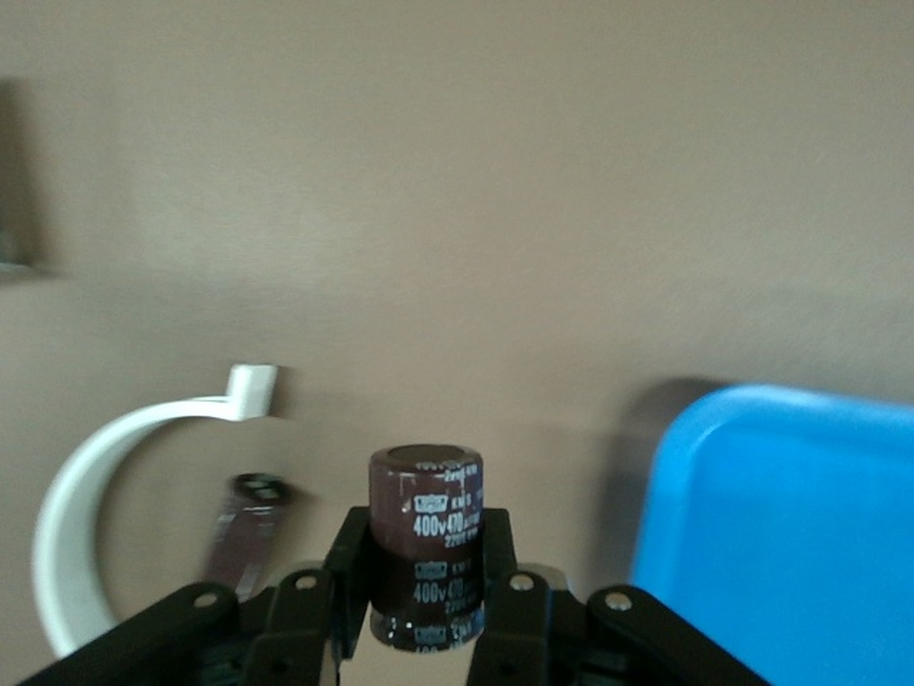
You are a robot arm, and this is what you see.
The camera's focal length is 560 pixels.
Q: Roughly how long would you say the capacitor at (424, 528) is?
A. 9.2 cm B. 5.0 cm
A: B. 5.0 cm
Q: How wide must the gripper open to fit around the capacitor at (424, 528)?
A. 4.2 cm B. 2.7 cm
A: B. 2.7 cm
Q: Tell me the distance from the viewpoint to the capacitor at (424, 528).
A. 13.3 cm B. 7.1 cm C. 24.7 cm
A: A. 13.3 cm
